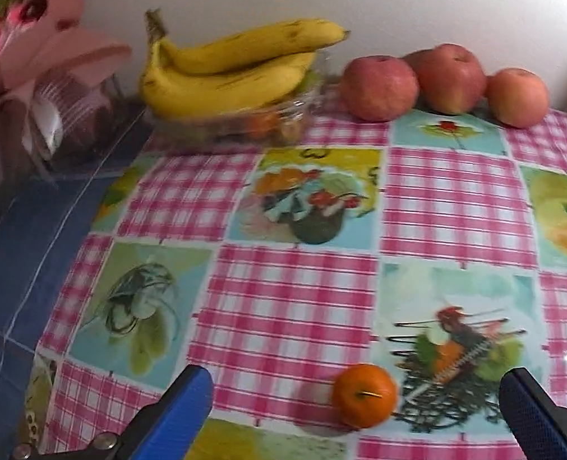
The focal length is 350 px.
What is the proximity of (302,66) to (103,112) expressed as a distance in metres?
0.29

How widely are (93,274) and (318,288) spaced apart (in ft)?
0.69

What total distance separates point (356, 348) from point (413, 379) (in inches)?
1.58

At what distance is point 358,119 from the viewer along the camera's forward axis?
34.4 cm

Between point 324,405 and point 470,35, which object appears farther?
point 470,35

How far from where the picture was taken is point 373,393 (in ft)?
0.51

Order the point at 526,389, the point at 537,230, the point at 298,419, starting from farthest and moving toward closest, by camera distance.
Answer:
the point at 537,230, the point at 298,419, the point at 526,389

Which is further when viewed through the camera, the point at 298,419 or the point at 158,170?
the point at 158,170

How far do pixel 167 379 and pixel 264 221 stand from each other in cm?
13.9

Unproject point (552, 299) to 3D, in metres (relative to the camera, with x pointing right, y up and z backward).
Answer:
(0.186, -0.045, -0.183)

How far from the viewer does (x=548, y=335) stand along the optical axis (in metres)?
0.17

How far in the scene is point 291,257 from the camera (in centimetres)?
25.0

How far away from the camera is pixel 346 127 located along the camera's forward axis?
0.34 metres

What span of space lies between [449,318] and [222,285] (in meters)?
0.16

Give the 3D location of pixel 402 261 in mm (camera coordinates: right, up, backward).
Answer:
(83, -22, -228)

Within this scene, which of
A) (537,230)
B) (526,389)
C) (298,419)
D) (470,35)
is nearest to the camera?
(526,389)

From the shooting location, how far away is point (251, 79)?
0.981ft

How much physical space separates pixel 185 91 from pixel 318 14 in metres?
0.17

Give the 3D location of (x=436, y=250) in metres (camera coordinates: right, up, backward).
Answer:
(0.108, -0.013, -0.228)

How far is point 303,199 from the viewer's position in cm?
28.0

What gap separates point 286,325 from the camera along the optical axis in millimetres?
219

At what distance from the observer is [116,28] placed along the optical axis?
0.40m

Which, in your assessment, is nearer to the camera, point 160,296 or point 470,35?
point 160,296
